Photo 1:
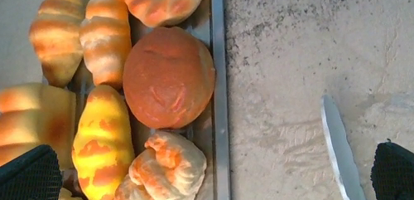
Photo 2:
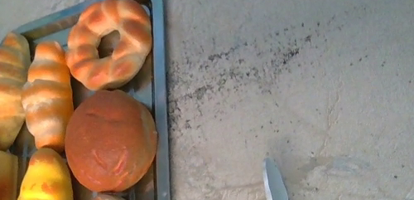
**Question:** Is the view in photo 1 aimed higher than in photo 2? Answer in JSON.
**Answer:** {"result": "no"}

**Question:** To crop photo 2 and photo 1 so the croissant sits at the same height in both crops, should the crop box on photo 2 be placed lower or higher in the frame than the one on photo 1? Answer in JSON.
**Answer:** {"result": "lower"}

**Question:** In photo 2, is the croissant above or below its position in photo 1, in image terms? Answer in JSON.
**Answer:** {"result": "below"}

